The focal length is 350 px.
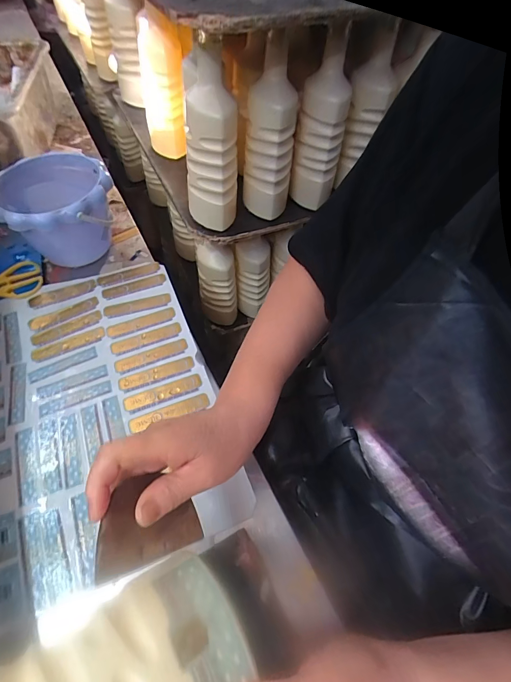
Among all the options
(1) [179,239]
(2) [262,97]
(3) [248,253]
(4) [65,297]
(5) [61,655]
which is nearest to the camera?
(5) [61,655]

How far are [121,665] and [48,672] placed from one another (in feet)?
0.128

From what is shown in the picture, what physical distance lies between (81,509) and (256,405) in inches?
8.62

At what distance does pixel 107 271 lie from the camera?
21.31 inches

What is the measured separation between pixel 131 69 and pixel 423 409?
2.995 feet

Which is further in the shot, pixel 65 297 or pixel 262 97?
pixel 65 297

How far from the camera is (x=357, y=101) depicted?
0.524 m

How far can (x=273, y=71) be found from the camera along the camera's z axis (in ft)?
1.496

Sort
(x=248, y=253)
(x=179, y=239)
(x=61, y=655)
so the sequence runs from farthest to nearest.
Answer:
(x=179, y=239) > (x=248, y=253) > (x=61, y=655)

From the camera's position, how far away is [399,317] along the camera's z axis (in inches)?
9.88

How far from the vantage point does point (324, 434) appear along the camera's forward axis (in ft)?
1.241

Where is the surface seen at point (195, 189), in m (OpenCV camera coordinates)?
(-0.090, -0.228, 0.532)

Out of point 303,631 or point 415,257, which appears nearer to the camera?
point 415,257

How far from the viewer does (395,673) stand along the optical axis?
227mm

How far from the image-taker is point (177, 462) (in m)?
0.254

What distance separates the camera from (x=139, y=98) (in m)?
0.815

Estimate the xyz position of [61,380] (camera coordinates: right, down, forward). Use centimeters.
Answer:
(-24.1, 4.9, 44.1)

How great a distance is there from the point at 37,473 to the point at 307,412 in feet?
0.981

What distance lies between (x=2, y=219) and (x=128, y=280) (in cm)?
16.7

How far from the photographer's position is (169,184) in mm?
631

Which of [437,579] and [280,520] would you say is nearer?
[437,579]

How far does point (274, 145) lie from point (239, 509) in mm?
464

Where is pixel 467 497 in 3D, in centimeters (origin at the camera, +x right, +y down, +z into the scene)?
(14.2, 10.5, 23.7)
